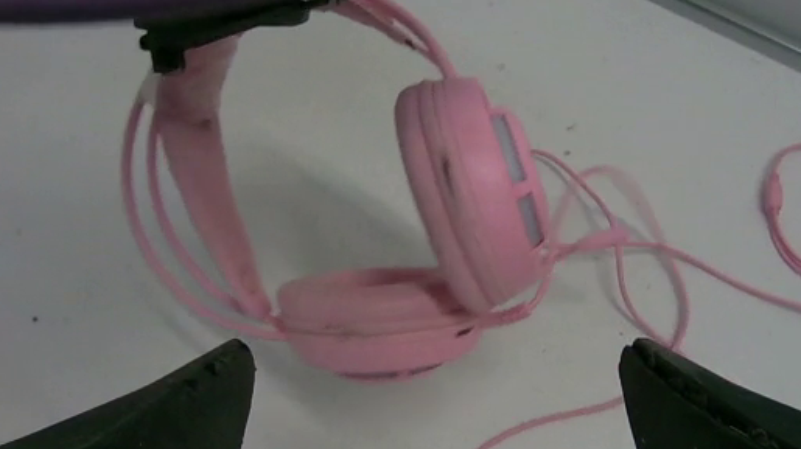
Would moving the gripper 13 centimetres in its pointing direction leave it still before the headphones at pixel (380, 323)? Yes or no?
no
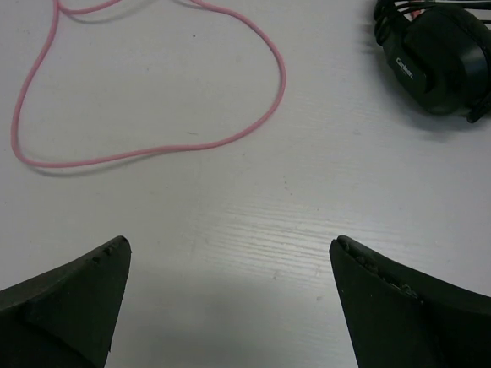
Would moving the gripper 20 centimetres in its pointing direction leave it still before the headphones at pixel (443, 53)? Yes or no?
no
